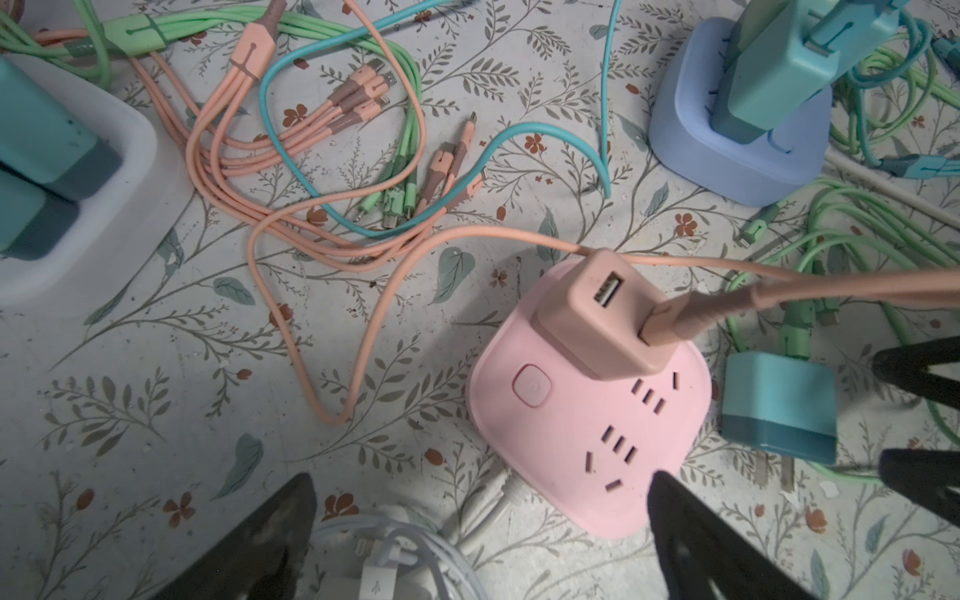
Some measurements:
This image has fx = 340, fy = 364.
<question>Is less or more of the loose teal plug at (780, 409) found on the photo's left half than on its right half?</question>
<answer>Less.</answer>
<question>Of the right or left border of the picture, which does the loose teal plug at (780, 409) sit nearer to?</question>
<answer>Right.</answer>
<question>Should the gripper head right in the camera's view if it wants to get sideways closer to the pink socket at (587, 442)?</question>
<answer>Yes.</answer>
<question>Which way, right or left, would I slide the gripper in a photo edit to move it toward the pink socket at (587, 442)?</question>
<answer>Right.</answer>
